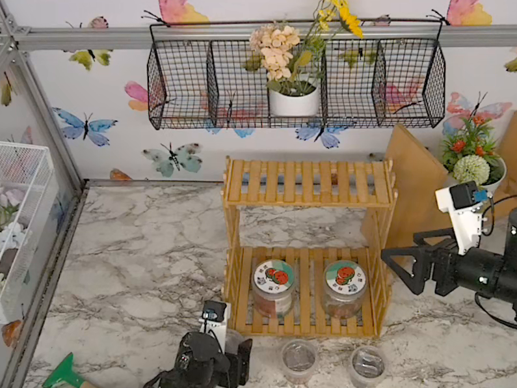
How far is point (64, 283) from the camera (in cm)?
105.5
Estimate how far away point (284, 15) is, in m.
0.903
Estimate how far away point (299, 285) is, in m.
1.026
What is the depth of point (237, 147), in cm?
118.3
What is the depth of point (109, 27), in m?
0.962
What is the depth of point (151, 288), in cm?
104.0
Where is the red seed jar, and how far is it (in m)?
(300, 360), 0.873 m
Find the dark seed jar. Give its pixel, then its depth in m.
(367, 364), 0.873 m
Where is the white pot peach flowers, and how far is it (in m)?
(294, 83), 0.913 m
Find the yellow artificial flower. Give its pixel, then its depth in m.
(335, 6), 0.834 m
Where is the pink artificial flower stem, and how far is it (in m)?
(1, 202), 0.754 m
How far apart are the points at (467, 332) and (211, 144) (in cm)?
70.6
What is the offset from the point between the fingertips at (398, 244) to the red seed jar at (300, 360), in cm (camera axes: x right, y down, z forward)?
-14.4, 21.1, 13.9
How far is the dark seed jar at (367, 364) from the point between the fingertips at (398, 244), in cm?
25.9
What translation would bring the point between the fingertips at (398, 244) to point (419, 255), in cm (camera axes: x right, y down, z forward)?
0.5, 1.1, -9.5
